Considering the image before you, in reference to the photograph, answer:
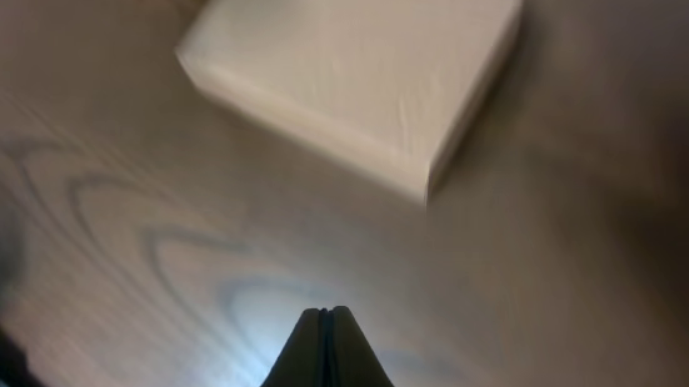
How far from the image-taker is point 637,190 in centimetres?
30.9

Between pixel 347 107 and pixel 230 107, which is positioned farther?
pixel 230 107

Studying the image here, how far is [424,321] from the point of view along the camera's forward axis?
0.315 metres

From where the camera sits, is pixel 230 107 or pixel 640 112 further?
pixel 230 107

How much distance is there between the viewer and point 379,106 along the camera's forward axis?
24.8 centimetres

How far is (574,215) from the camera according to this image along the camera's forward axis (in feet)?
1.027

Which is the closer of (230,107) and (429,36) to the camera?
(429,36)

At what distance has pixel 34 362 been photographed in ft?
1.202

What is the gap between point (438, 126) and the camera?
239mm

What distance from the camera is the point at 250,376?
32.9cm

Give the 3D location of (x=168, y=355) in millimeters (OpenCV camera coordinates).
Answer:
(-153, 140, 345)

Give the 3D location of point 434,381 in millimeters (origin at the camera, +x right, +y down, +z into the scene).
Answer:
(66, 140, 304)

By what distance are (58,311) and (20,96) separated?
25.4cm

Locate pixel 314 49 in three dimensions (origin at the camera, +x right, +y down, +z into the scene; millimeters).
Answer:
(-20, -95, 266)

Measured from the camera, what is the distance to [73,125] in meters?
0.420

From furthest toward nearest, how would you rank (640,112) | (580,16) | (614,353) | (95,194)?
(95,194)
(580,16)
(640,112)
(614,353)

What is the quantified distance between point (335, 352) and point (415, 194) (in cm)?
25.9

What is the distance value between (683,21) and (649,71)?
0.051 metres

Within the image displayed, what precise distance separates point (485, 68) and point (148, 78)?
340 mm

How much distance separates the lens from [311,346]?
2.84 inches

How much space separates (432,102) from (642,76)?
20.6cm

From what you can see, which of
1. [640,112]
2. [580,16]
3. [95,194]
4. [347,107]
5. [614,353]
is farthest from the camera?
[95,194]

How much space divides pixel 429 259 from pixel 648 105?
8.19 inches
